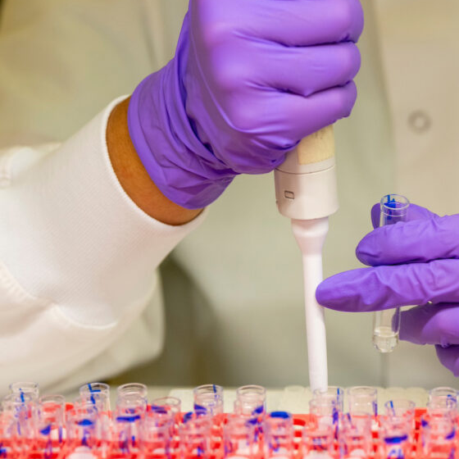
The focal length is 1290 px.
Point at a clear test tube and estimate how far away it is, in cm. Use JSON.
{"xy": [388, 315], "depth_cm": 63.6}
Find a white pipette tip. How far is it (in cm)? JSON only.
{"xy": [311, 279], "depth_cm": 61.6}
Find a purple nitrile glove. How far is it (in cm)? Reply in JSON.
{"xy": [248, 57], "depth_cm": 59.3}
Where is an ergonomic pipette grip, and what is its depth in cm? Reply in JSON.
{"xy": [317, 147], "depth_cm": 60.5}
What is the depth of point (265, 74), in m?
0.597
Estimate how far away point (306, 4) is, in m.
0.601
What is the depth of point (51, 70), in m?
0.834
